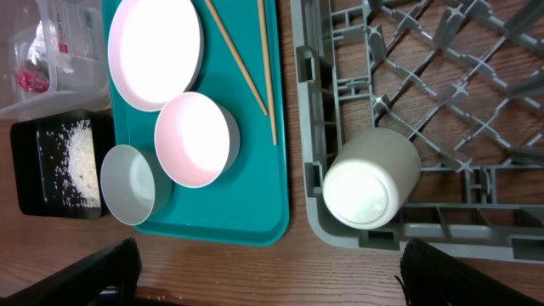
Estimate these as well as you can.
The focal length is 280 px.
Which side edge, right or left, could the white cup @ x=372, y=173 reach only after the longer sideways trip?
Left
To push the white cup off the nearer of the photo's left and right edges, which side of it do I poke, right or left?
Left
